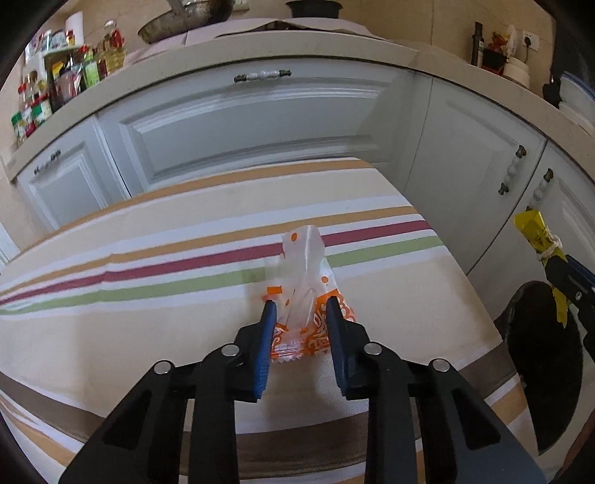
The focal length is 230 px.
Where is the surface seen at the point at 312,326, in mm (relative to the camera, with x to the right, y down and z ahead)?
(6, 40, 115)

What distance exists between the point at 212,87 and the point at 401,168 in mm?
593

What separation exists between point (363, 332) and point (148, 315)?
137mm

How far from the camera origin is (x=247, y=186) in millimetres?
219

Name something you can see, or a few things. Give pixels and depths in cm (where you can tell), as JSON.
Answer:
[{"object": "bin", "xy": [543, 354]}, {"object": "striped tablecloth", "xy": [149, 242], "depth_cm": 17.1}, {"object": "orange-and-white plastic wrapper", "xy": [305, 268], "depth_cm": 12.7}]

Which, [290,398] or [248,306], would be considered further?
[248,306]

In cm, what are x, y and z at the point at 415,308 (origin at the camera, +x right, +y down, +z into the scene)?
(7.4, 3.8, 13.0)

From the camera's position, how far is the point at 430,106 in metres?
0.44

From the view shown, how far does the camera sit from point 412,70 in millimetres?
411

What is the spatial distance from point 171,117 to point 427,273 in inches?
21.05

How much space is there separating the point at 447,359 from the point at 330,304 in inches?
3.30

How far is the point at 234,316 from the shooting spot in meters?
0.13

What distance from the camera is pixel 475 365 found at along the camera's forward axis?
98 millimetres

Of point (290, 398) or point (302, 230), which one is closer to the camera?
point (290, 398)

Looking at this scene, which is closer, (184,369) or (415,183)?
(184,369)

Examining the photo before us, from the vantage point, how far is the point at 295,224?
18.1 cm

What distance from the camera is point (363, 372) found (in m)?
0.07

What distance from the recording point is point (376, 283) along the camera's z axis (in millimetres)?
144
